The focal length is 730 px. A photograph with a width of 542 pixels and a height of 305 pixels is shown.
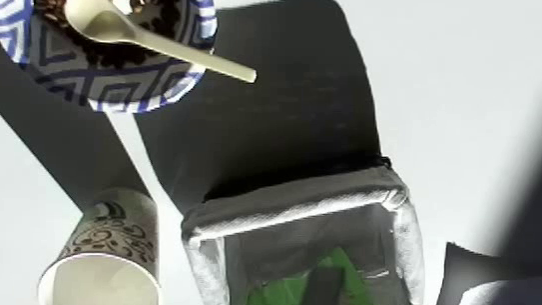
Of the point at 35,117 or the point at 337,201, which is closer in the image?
the point at 337,201

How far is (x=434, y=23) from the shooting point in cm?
58.4

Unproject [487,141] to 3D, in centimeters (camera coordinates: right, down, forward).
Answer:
(19.2, -1.1, 63.6)

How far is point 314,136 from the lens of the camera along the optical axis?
0.639 m

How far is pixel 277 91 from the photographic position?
0.619m

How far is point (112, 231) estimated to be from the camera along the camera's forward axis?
1.916 feet

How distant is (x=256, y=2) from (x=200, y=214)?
16.7 cm

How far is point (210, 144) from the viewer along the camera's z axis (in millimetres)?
645

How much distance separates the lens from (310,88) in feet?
2.023

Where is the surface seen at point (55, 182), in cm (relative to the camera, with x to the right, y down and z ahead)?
(-18.0, 2.8, 67.0)

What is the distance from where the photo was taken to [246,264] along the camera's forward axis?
637mm

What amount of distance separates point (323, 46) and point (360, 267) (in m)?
0.196

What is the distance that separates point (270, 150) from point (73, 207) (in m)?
0.181

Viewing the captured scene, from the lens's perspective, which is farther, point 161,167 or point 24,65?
point 161,167

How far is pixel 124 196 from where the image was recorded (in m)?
0.633

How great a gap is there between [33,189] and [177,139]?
0.439ft

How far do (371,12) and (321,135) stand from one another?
4.52 inches

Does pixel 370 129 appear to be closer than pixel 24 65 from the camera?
No

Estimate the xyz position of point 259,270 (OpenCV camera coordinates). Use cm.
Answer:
(-1.0, 10.4, 64.9)

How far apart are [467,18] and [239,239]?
26.1cm

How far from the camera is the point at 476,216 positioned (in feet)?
2.220
